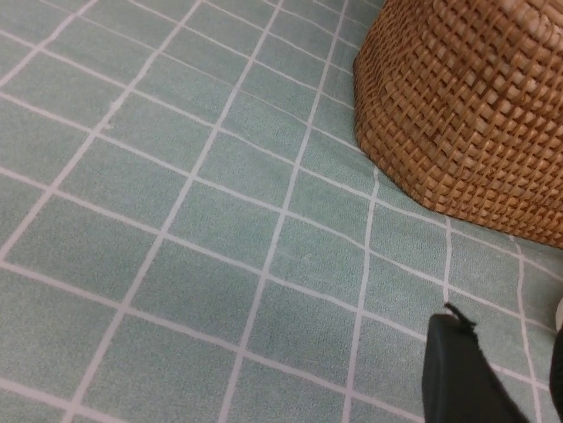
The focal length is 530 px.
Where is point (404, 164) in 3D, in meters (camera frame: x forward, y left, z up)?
(0.306, -0.072, 0.028)

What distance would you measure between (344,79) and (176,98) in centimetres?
13.2

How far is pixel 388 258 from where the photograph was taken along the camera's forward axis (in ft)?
0.901

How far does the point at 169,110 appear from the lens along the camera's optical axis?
28.8 centimetres

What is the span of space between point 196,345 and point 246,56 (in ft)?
0.684

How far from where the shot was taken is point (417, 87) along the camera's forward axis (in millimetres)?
291

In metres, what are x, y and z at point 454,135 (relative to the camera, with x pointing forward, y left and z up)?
(0.280, -0.092, 0.041)

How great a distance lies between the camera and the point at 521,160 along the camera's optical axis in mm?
281

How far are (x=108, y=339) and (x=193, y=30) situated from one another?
222 mm

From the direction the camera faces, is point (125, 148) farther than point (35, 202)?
Yes

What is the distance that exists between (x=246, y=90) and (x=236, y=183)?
79 millimetres

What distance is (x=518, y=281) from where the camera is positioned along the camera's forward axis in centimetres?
29.9

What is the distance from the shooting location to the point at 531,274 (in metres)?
0.309

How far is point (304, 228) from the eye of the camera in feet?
0.877

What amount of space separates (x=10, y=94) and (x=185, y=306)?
134mm

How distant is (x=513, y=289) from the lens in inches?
11.57

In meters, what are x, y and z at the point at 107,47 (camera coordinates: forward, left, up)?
(0.303, 0.097, 0.091)

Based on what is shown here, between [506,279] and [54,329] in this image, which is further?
[506,279]

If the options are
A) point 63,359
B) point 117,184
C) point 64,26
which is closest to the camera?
point 63,359

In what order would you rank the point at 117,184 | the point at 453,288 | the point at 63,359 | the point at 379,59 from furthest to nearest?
the point at 379,59 > the point at 453,288 > the point at 117,184 > the point at 63,359

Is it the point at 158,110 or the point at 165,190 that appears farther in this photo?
the point at 158,110

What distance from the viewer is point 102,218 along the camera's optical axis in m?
0.229

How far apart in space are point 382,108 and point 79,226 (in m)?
0.182
